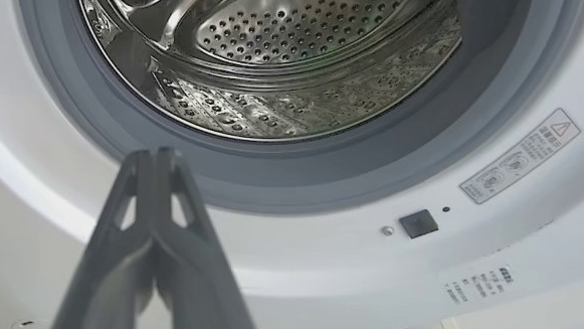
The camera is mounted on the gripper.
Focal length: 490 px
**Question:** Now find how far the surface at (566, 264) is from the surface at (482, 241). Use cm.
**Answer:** 5.9 centimetres.

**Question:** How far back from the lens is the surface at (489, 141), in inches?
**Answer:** 15.0 inches.

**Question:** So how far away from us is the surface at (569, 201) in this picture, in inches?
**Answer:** 15.4 inches.

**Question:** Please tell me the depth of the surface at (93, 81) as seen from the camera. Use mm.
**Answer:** 359 millimetres.

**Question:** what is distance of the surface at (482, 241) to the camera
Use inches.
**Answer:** 16.6 inches.

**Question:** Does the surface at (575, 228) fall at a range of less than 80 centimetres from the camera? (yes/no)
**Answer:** Yes.

